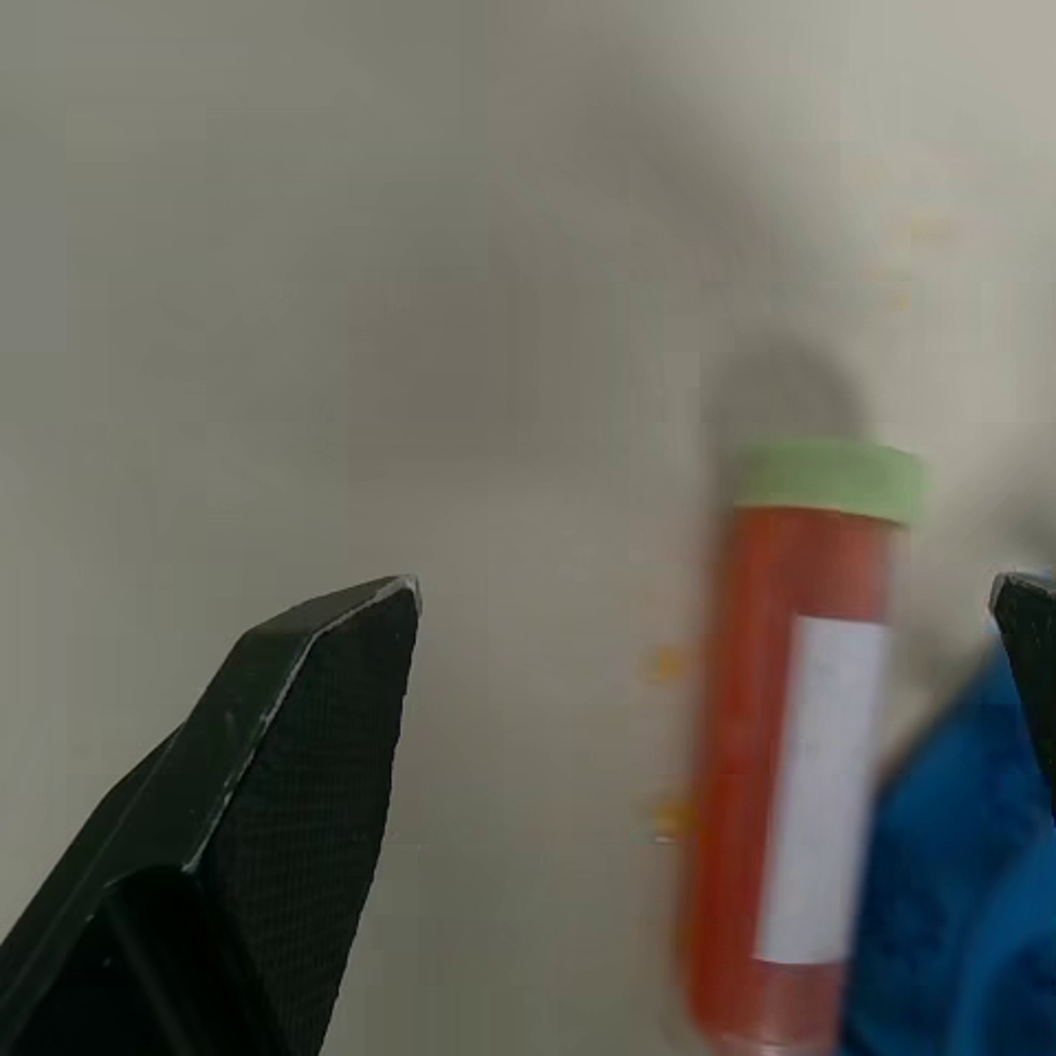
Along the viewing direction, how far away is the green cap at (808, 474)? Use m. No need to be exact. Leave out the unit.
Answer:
0.15
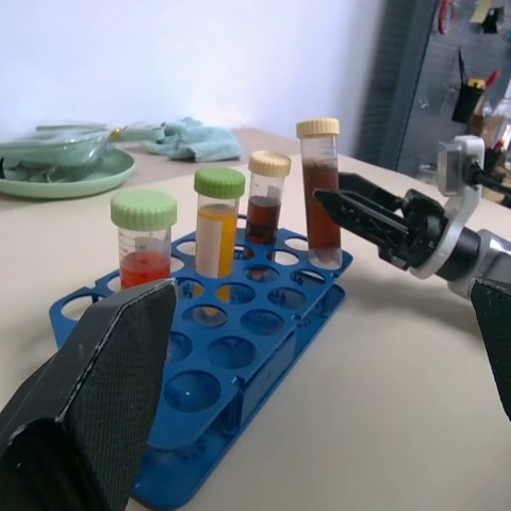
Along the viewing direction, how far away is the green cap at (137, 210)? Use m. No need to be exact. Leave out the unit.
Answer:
0.22
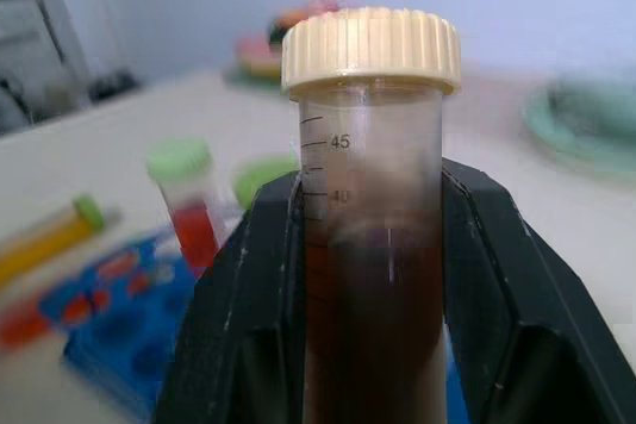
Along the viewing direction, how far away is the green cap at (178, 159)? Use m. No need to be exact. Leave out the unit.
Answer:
0.25
